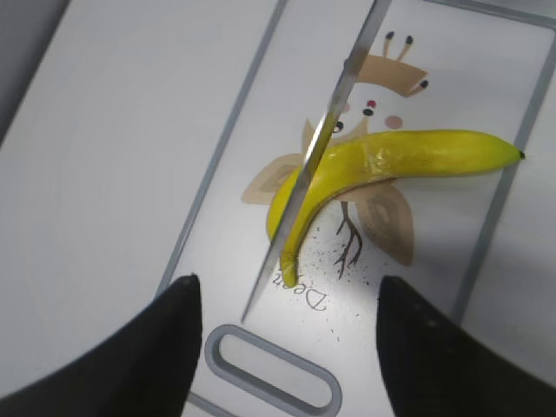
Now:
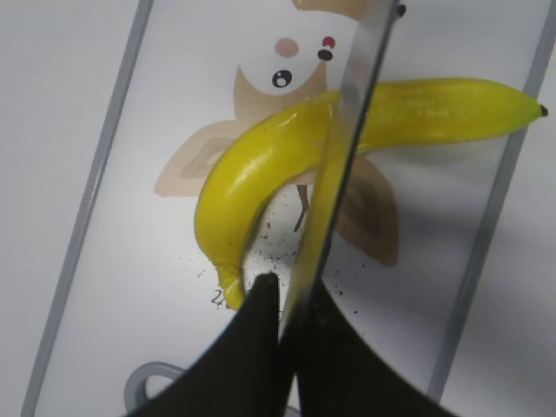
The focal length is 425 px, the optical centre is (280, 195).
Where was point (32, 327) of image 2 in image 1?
[148, 290]
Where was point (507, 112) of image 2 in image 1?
[493, 154]
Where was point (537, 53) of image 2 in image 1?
[526, 116]
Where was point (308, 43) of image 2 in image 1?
[357, 104]
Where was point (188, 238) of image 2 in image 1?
[260, 233]
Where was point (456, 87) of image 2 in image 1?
[455, 135]
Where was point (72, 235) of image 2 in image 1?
[183, 226]
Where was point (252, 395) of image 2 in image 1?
on the gripper
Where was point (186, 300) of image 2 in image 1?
[255, 278]
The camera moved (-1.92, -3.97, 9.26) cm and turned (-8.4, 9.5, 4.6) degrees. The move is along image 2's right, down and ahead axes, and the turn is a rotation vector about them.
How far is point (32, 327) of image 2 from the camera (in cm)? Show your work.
Same point in image 1: (148, 290)
Lens distortion: small
Corrected for the turn = (148, 290) rotated by (8.4, -9.5, -4.6) degrees = (76, 244)
Parallax in y = 244 − 327 = -83 px
Pixels from centre = 244 − 195 = 49 px
Depth = (focal length × move down − pixels from centre × move ahead) ÷ parallax = (425 × (-3.97) − 49 × 9.26) ÷ (-83) = (-1687.25 − 453.74) ÷ (-83) = -2140.99 ÷ (-83) = 25.8 cm
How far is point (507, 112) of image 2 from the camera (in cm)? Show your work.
Same point in image 1: (493, 154)
Lens distortion: small
Corrected for the turn = (493, 154) rotated by (8.4, -9.5, -4.6) degrees = (409, 81)
Parallax in x = 409 − 507 = -98 px
Pixels from centre = 409 − 280 = 129 px
Depth = (focal length × move right − pixels from centre × move ahead) ÷ parallax = (425 × (-1.92) − 129 × 9.26) ÷ (-98) = (-816 − 1194.54) ÷ (-98) = -2010.54 ÷ (-98) = 20.5 cm
